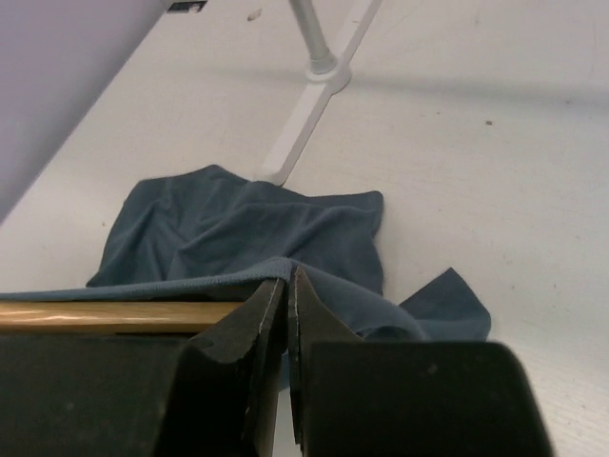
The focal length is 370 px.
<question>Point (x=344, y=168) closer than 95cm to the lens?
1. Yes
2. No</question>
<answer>1</answer>
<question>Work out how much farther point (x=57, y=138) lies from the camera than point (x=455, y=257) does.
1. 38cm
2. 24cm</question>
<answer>1</answer>
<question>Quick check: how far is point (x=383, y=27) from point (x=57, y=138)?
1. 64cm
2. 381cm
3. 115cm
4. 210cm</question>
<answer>1</answer>
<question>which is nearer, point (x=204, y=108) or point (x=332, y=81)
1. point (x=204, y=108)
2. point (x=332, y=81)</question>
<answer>2</answer>
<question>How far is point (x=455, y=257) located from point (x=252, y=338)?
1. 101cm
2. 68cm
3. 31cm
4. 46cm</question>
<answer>3</answer>
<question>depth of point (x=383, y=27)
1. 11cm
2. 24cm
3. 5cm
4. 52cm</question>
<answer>4</answer>
